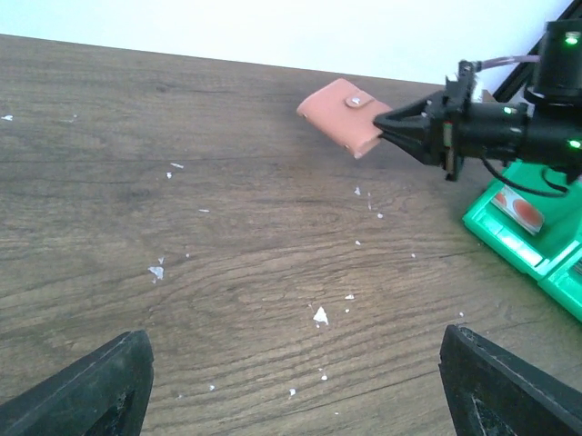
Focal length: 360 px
I'm trying to tell which is farther from the camera, pixel [84, 303] or pixel [543, 303]. Tell me briefly.
Pixel [543, 303].

I'm trying to tell which is farther from the camera, pixel [37, 354] or pixel [37, 214]. Tell me briefly.
Pixel [37, 214].

I'm trying to tell which is farther from the camera, pixel [214, 150] or pixel [452, 354]. Tell me briefly.
Pixel [214, 150].

I need to know if pixel [188, 160] is closer than 65 centimeters to the camera. Yes or no?
yes

